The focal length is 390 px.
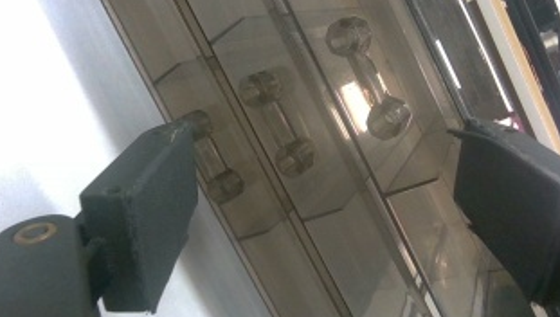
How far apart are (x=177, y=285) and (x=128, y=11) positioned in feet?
0.340

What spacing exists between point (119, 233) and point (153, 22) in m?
0.100

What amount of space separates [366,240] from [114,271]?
0.278 ft

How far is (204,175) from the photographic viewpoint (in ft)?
0.507

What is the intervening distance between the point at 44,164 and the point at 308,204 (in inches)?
3.34

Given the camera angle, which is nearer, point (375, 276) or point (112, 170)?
point (112, 170)

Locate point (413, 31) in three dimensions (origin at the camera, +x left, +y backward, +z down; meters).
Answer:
(-0.035, -0.101, -0.034)

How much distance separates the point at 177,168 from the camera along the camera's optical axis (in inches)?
3.61

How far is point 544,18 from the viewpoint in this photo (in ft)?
4.196

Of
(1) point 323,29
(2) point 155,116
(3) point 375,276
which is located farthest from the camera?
(2) point 155,116

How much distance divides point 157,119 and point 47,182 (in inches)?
1.90

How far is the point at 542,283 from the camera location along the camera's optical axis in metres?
0.075

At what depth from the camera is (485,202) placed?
0.090 metres

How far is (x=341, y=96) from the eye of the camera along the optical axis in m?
0.119

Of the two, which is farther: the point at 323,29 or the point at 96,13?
the point at 96,13

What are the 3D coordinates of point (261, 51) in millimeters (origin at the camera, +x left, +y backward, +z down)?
(6, -128, -35)

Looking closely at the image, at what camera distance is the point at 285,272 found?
0.511 feet

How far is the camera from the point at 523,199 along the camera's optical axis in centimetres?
7.8

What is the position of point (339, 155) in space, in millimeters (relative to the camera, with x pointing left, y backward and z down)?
(-19, -127, -1)

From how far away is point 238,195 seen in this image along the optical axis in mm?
153

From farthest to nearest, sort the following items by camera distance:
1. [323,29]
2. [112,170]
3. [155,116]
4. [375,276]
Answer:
[155,116]
[375,276]
[323,29]
[112,170]

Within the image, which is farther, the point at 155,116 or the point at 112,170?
the point at 155,116
